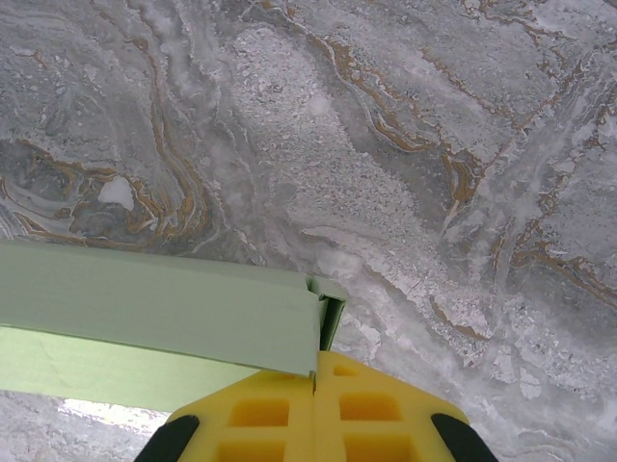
In camera coordinates, point column 504, row 63 has a depth of 0.222 m.
In camera coordinates, point column 487, row 269 has a depth of 0.212 m.
In camera coordinates, point column 207, row 70 has a depth of 0.222 m.
In camera coordinates, point column 384, row 279 has a depth of 0.212 m.
In camera coordinates, point column 572, row 133 has a depth of 0.218 m.
In camera coordinates, point column 294, row 398 has a depth of 0.070 m.
The range from the camera to point column 249, row 361 is 0.080 m.
